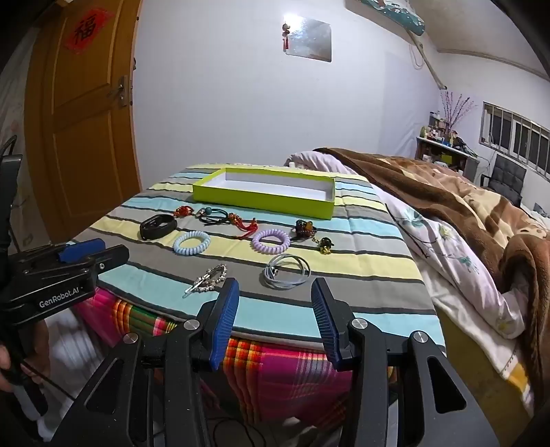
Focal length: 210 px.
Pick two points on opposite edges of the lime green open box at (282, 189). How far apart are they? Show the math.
Real size ≈ 29.4 cm
Edge pixels: (203, 179), (335, 197)
Size in pixels = √((335 - 203)² + (197 - 179)²) = 133 px
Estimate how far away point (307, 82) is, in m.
1.294
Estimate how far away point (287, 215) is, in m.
0.364
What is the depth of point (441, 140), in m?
1.701
